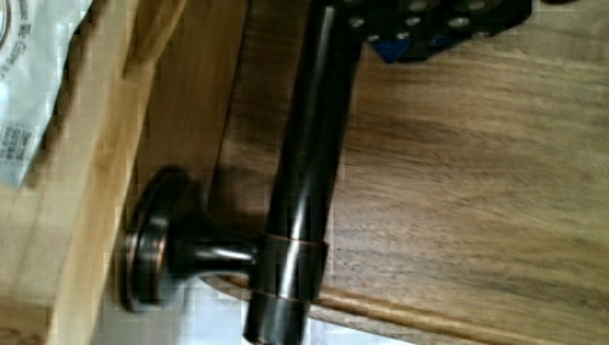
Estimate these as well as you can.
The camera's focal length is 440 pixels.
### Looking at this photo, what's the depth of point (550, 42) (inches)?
8.9 in.

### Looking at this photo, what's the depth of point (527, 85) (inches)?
8.8 in.

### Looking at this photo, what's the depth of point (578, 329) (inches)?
8.4 in.

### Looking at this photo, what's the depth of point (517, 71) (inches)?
8.9 in.

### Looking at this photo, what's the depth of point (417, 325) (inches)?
8.5 in.

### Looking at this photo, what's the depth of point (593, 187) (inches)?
8.6 in.

